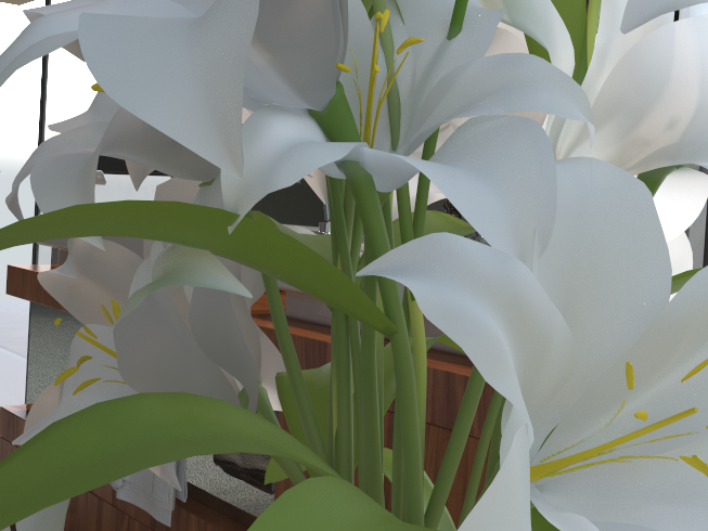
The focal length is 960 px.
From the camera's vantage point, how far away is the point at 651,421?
36 cm

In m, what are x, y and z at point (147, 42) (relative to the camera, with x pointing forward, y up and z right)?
(0.25, 0.06, -0.05)

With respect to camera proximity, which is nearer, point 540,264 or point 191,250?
point 540,264

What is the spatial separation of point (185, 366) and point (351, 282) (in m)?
0.09

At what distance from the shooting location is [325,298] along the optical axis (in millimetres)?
385

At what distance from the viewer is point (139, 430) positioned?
0.33m

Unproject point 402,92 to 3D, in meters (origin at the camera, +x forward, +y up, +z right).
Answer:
(0.41, 0.07, 0.02)

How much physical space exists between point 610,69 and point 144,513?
6.13 feet

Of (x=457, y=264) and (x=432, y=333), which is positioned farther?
(x=432, y=333)

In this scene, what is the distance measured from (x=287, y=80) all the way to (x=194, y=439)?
13 cm

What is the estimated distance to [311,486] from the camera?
1.01ft

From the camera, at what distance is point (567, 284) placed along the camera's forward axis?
36 cm

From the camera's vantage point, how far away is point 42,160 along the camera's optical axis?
404 mm

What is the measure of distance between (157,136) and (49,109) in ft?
20.2

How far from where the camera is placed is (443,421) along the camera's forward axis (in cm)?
139

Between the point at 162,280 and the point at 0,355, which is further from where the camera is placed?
the point at 0,355

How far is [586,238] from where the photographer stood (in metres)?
0.36

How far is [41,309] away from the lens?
105 inches

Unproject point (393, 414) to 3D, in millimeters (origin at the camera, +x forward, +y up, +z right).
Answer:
(1473, -226, 60)

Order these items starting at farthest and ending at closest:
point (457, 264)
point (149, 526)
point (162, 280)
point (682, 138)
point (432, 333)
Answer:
point (149, 526) > point (432, 333) > point (682, 138) > point (162, 280) > point (457, 264)

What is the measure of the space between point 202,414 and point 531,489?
127 mm

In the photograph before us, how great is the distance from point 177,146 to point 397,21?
0.37 ft

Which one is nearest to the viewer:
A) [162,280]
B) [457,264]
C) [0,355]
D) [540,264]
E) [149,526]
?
[457,264]
